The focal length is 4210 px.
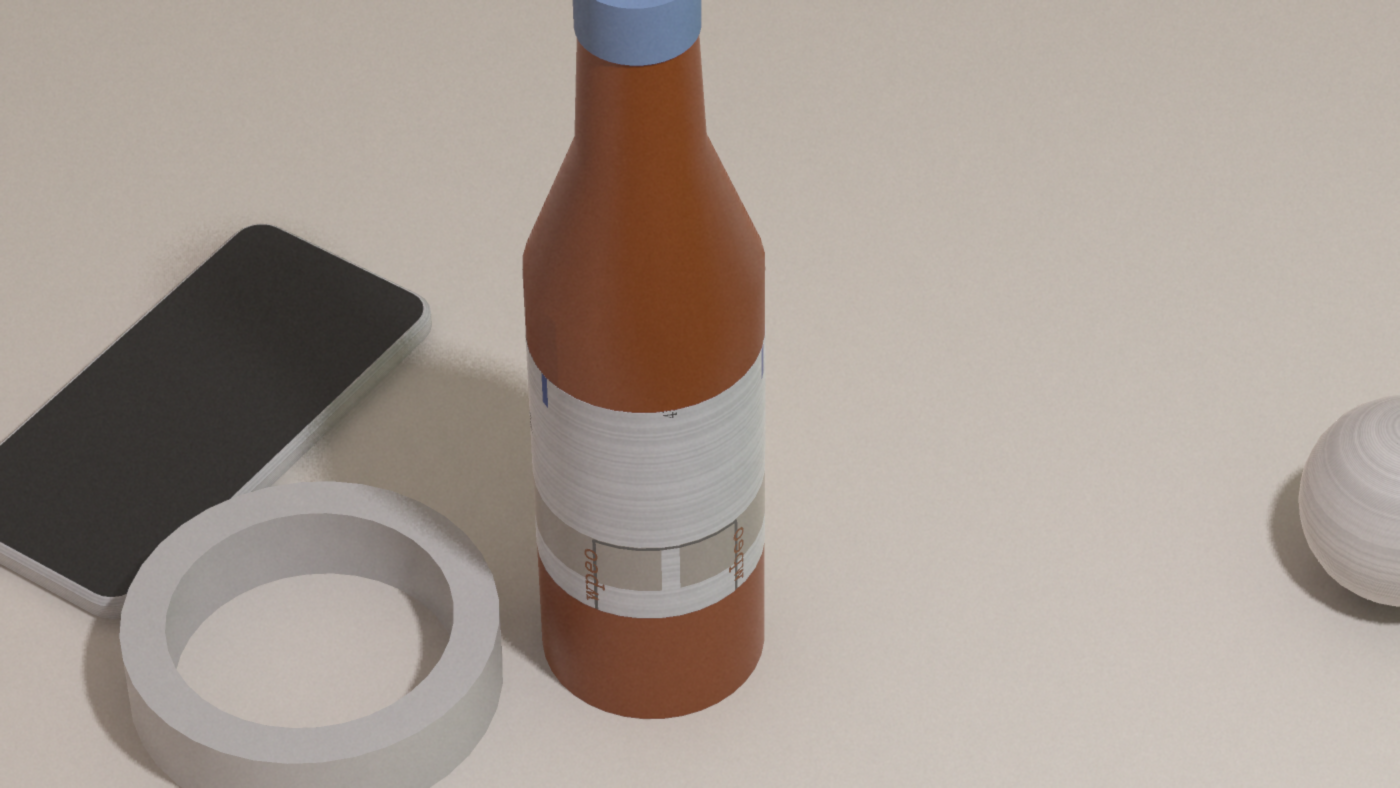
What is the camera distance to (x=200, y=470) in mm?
1169

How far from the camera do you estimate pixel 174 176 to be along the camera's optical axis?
1.267 meters

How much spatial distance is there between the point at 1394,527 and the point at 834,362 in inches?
7.23

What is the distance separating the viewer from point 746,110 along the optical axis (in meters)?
1.286

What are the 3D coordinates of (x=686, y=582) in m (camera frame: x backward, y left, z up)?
(-1.078, 0.003, -0.048)

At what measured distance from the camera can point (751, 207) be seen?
4.118 feet

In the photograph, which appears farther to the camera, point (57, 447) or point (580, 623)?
point (57, 447)

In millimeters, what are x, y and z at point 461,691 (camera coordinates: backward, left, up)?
(-1089, 62, -77)

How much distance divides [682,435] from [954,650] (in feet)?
0.425

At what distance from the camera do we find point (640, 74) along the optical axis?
0.976 metres

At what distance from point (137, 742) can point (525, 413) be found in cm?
15.6

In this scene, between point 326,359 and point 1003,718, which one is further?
point 326,359

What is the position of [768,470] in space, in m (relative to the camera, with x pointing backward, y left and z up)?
(-1.178, -0.019, -0.021)

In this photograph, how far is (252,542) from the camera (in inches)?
44.73

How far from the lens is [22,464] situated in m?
1.171

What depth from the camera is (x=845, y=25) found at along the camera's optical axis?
1.314 metres

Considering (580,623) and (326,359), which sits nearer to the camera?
(580,623)

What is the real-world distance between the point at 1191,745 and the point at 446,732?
0.641 ft

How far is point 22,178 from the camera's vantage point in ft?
4.158

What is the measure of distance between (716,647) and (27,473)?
20.7cm

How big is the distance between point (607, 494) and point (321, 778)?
0.106 meters
